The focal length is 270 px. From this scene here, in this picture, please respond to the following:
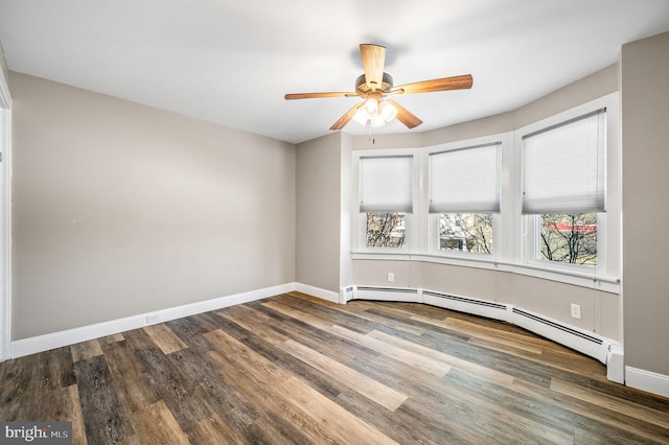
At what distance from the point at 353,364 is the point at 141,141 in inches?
131

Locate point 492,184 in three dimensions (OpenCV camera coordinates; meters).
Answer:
(2.03, -0.49, 3.50)

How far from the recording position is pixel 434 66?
92.0 inches

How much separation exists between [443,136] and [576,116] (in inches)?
58.4

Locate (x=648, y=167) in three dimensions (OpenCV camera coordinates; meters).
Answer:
(2.31, -0.40, 2.00)

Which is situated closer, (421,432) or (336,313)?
(421,432)

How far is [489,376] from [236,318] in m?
2.78

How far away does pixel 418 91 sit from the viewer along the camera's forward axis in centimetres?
201

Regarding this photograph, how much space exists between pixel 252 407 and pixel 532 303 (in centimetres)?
305

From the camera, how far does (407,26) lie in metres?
1.86

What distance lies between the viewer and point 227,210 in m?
3.91

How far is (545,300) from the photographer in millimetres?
2934

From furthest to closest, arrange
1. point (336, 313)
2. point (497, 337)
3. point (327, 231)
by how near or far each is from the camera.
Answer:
1. point (327, 231)
2. point (336, 313)
3. point (497, 337)

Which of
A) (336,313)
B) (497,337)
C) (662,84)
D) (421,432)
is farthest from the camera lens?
(336,313)

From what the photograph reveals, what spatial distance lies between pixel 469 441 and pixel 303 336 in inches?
69.2

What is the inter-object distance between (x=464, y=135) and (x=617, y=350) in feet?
8.92

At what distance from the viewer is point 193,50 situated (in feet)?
7.09

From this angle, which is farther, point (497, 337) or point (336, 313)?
point (336, 313)

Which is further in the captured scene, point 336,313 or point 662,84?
point 336,313

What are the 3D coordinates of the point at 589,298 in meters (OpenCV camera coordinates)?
(2.39, 0.71, 2.56)

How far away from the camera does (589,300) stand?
255 centimetres

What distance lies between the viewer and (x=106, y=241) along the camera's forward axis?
292 cm

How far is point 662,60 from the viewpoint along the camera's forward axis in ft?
6.46
